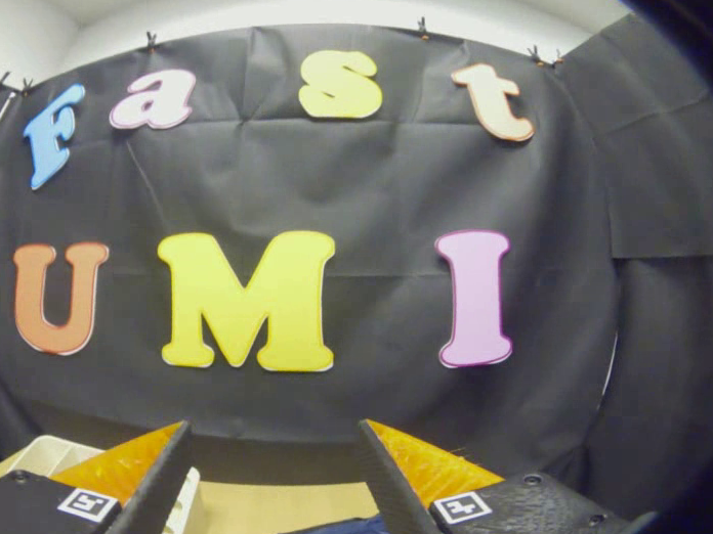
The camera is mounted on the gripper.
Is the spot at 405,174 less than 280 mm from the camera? no
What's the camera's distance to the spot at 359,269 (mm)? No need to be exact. around 639 mm
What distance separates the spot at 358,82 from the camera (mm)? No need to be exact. around 739 mm
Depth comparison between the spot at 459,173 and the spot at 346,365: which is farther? the spot at 459,173
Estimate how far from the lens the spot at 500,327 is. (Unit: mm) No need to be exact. around 653 mm
